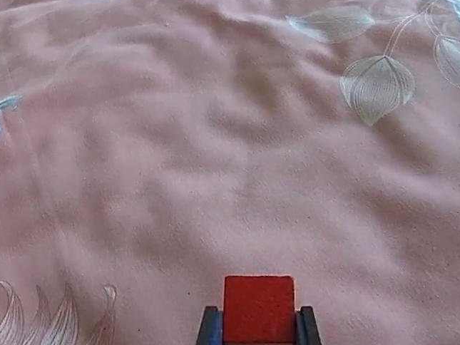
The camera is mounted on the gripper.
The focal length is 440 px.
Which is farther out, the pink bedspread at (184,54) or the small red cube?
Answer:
The pink bedspread, by depth.
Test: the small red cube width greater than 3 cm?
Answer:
no
